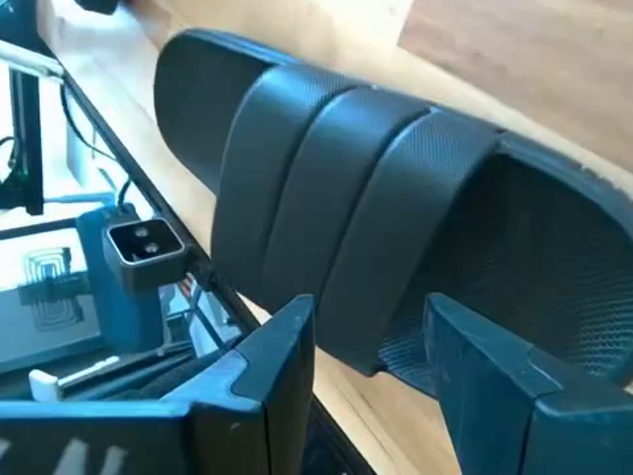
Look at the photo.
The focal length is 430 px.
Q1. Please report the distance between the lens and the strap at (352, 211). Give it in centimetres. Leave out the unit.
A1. 13.7

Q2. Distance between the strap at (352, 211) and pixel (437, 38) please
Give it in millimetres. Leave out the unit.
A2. 76

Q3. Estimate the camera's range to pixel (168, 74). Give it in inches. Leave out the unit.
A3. 9.2

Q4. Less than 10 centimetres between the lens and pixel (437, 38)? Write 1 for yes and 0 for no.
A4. 0

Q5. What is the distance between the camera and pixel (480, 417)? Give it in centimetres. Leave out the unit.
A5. 7.3

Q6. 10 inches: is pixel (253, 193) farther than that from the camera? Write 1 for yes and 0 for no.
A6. 0

